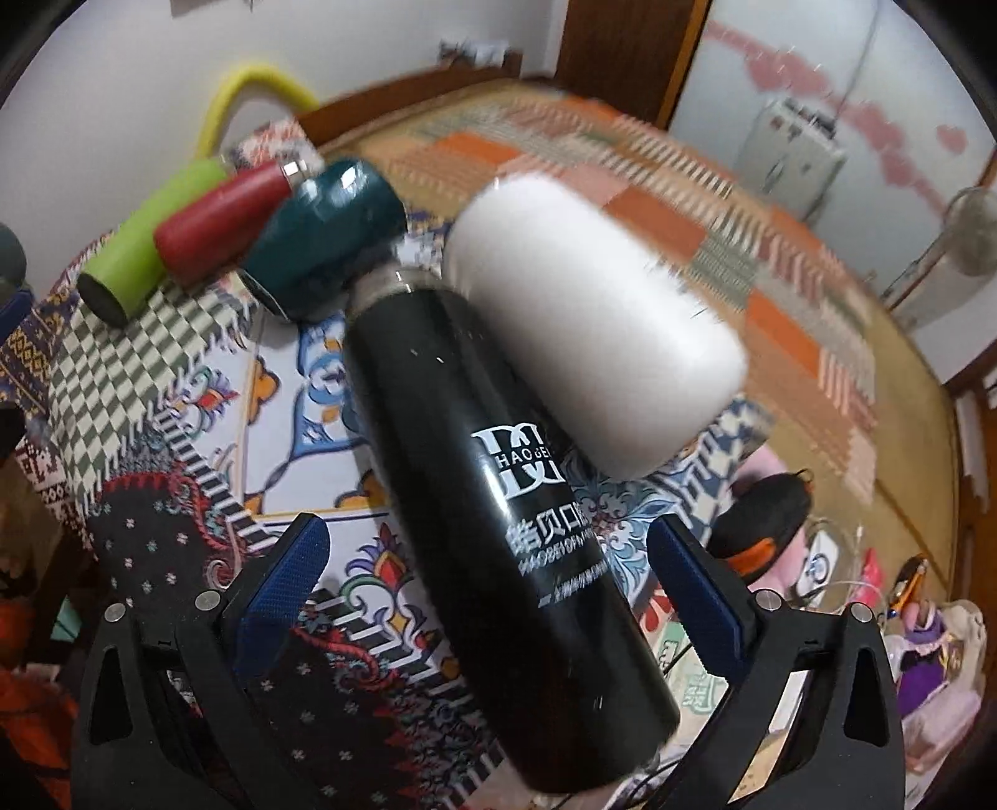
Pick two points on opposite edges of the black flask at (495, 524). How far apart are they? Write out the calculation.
Physical size ≈ 5.4 cm
Edge pixels: (415, 561), (570, 490)
Size in pixels = √((570 − 415)² + (561 − 490)²) = 170 px
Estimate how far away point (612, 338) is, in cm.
12.5
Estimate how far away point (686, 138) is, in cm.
133.1
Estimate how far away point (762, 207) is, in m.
0.730
